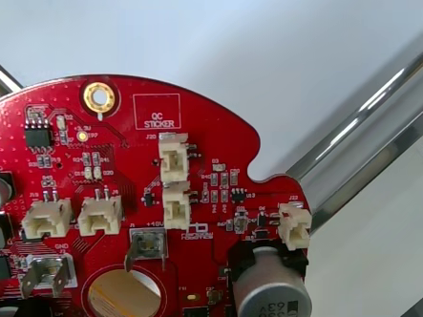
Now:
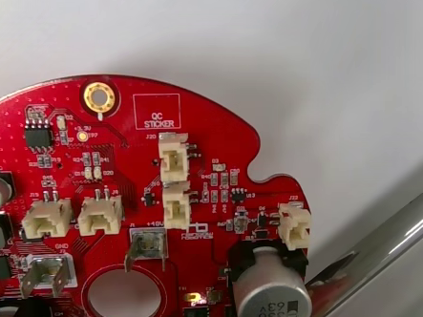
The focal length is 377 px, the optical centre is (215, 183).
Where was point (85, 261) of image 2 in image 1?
moved
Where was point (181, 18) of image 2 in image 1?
[228, 11]
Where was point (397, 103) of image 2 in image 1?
[343, 52]
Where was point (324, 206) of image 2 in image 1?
[306, 113]
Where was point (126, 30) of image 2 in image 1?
[200, 18]
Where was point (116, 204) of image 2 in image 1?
moved
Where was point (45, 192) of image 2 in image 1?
moved
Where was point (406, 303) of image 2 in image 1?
[352, 160]
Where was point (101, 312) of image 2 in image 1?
moved
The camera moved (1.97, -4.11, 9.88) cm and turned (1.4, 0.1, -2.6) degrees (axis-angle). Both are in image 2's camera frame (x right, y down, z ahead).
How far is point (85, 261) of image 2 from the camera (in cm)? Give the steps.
Same point in image 1: it moved, so can't triangulate
Estimated depth ≈ 9.9 cm
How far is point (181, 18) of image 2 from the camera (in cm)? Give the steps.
Same point in image 1: (228, 11)
Lens distortion: small
With the camera's turn undone = (228, 11) rotated by (-1.4, -0.1, 2.6) degrees = (235, 23)
Shift in x = 235 − 181 = 54 px
Pixels from centre = 235 − 215 = 20 px
Depth = (focal length × move right − pixels from centre × move ahead) / shift = (377 × 1.97 − 20 × 9.88) / 54 = (742.69 − 197.6) / 54 = 545.09 / 54 = 10.1 cm
